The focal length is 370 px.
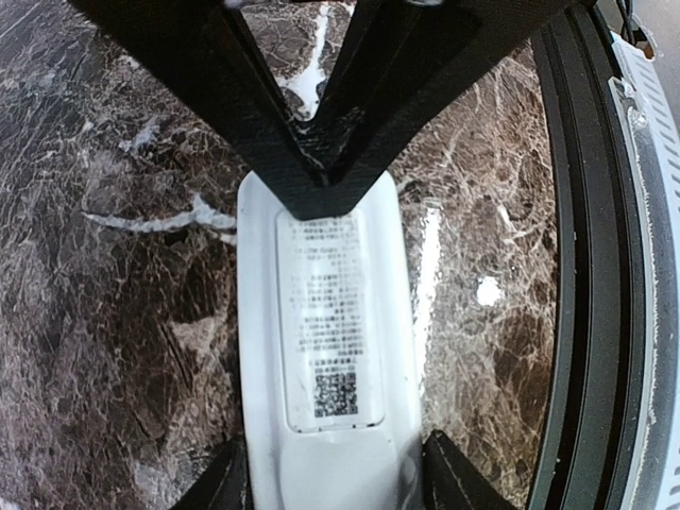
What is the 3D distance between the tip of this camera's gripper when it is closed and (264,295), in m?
0.048

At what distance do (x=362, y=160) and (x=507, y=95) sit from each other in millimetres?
119

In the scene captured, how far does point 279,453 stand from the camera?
8.2 centimetres

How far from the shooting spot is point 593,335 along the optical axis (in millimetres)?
119

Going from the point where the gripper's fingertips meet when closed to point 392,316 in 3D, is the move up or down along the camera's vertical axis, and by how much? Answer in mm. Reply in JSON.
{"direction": "up", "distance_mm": 38}

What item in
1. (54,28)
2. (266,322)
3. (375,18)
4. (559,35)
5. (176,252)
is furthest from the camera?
(559,35)

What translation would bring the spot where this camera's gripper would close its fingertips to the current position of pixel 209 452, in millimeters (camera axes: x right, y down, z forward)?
(-40, 6, 5)

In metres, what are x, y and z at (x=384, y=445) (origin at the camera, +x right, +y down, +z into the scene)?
(0.013, 0.048, 0.083)

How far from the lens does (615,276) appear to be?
12.7 cm

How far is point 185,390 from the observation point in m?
0.102

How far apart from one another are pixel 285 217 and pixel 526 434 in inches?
4.37

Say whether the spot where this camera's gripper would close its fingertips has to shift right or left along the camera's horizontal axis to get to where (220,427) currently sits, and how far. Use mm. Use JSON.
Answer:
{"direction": "left", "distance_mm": 36}

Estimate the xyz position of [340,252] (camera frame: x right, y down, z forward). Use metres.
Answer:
(0.002, -0.001, 0.095)

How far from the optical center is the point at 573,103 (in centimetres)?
15.1

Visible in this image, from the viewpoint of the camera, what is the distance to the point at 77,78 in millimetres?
129

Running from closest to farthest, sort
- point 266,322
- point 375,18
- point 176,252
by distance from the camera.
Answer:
point 375,18 → point 266,322 → point 176,252

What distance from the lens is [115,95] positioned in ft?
0.419

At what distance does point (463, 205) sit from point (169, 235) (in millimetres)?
105

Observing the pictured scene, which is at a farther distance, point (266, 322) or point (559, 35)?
point (559, 35)

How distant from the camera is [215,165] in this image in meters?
0.123

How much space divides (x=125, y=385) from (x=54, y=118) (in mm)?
120

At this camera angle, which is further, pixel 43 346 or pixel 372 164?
pixel 43 346

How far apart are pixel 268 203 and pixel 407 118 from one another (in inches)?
1.92

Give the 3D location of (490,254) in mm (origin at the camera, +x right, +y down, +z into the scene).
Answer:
(57, -1, 123)

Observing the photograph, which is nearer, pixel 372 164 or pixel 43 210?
pixel 372 164

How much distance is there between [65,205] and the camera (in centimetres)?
11.3

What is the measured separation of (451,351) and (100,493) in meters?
0.130
